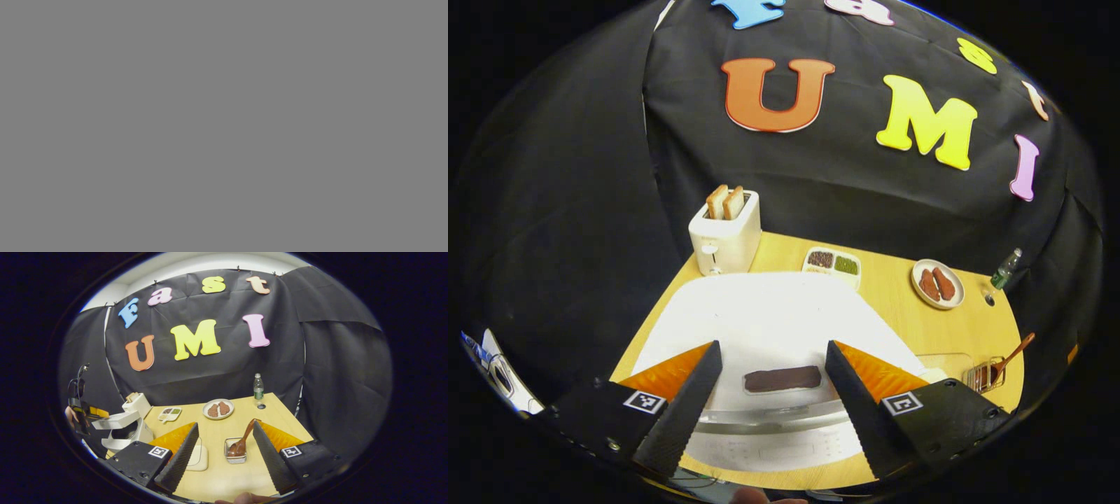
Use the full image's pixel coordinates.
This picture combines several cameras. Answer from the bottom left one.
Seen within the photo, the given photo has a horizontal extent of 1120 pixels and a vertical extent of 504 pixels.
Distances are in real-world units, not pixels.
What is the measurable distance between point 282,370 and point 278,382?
130 mm

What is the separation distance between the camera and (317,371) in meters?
0.696

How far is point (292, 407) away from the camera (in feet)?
3.327

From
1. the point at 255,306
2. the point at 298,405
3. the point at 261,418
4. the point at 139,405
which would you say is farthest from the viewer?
the point at 298,405

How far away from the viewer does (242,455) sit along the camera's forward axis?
28.4cm

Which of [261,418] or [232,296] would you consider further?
[232,296]

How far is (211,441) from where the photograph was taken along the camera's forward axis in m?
0.453

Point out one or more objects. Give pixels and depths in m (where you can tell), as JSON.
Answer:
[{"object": "wooden table", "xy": [224, 476]}, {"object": "bottle", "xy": [258, 389], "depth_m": 0.631}, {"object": "wooden spoon", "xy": [241, 443], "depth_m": 0.327}, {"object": "wire chopstick holder", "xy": [235, 458]}, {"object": "divided tray", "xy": [169, 413], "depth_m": 0.689}, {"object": "pale square dish", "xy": [197, 458], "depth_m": 0.325}]

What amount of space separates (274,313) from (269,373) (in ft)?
2.004

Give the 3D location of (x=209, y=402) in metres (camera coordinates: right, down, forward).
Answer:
(-0.102, 0.176, 0.760)

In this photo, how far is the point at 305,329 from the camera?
0.702 meters

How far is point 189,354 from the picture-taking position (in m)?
0.803

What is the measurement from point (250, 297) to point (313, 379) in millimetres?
968

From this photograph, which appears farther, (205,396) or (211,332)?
(205,396)

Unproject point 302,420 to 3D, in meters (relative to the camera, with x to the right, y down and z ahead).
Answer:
(0.840, 0.488, 0.923)

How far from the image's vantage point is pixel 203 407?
2.347ft

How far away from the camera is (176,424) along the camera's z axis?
58.8cm

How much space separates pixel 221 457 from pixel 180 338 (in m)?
0.886
